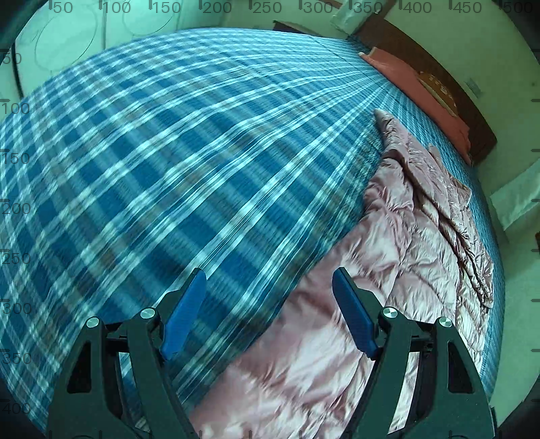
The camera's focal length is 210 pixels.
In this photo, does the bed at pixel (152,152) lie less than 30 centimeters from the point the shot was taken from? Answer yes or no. Yes.
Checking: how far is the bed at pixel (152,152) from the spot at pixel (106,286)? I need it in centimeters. About 10.9 centimeters.
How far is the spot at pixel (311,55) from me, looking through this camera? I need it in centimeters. About 42.9 centimeters.
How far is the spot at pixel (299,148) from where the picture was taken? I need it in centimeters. About 20.8 centimeters.
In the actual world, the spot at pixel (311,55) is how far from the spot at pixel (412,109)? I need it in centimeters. About 59.0 centimeters.
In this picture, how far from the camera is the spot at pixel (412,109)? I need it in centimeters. About 68.2 centimeters.
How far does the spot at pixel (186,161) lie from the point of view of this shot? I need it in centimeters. About 15.4 centimeters.
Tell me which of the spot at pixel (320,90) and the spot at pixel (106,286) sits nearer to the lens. The spot at pixel (106,286).
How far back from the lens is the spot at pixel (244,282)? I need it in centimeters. About 13.3 centimeters.
